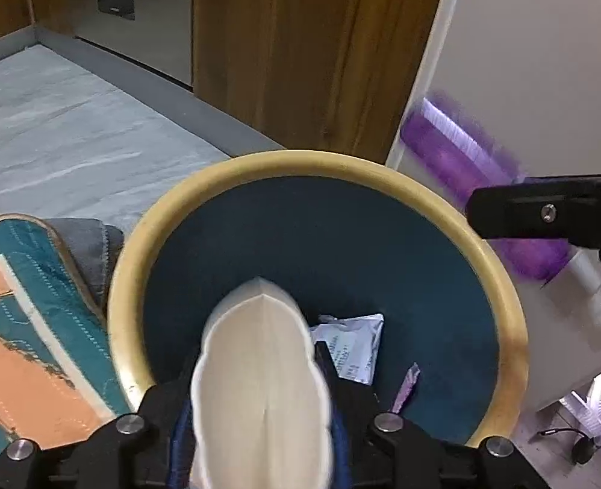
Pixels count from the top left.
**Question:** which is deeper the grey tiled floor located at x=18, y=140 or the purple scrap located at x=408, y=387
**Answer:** The grey tiled floor is the more distant one.

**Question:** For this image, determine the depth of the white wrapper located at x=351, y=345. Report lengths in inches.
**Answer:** Around 13.2 in.

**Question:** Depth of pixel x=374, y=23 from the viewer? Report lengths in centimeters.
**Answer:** Estimated at 36.4 cm.

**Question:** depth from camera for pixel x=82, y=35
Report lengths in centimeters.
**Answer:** Maybe 80.0 cm.

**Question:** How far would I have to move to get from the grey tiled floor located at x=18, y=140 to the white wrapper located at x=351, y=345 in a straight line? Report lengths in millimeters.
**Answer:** About 833 mm apart.

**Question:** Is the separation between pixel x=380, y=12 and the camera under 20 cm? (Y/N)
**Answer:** N

